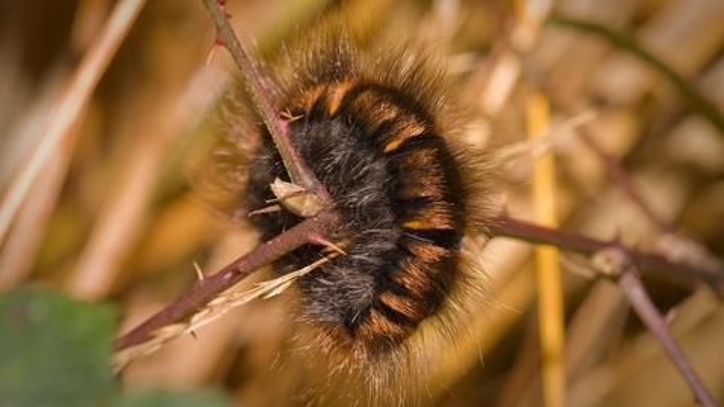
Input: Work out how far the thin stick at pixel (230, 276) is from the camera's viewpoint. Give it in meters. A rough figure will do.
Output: 0.13 m.
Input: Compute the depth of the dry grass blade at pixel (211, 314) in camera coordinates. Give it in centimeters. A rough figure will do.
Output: 15 cm.
